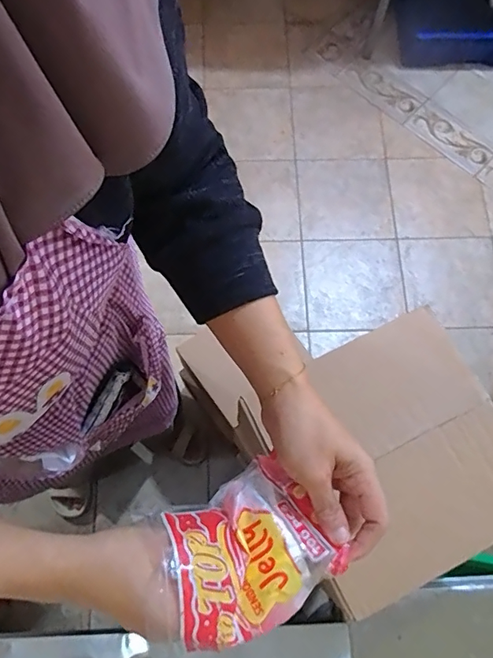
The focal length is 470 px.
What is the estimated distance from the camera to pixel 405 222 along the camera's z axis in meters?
1.561

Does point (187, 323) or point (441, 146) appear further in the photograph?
point (441, 146)

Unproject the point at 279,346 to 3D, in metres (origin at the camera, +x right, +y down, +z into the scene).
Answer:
(0.024, 0.013, 0.350)

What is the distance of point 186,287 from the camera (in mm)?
381

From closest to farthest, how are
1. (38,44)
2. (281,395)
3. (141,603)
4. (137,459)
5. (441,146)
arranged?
(38,44) < (141,603) < (281,395) < (137,459) < (441,146)

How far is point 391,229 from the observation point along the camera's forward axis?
1546mm

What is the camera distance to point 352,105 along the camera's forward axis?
177.7 cm

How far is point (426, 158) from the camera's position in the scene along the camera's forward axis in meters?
1.642

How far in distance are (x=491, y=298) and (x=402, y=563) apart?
4.157 ft

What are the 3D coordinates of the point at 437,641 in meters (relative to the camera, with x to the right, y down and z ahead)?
(0.221, 0.362, 0.532)

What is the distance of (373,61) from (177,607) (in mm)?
1994

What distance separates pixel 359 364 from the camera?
48.7 cm

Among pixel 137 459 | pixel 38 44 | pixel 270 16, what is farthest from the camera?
pixel 270 16

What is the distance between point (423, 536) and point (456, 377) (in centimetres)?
15.8

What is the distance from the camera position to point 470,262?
153.5cm

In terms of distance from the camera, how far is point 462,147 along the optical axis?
171.4 centimetres

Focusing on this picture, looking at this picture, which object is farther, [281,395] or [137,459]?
[137,459]

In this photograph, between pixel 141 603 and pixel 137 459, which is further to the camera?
pixel 137 459

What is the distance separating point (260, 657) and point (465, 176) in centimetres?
162.8

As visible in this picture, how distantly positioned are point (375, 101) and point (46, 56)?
184.7cm

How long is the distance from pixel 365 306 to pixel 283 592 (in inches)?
49.11

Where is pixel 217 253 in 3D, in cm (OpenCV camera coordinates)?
(-2.2, -5.6, 35.4)

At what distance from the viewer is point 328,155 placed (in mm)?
1663
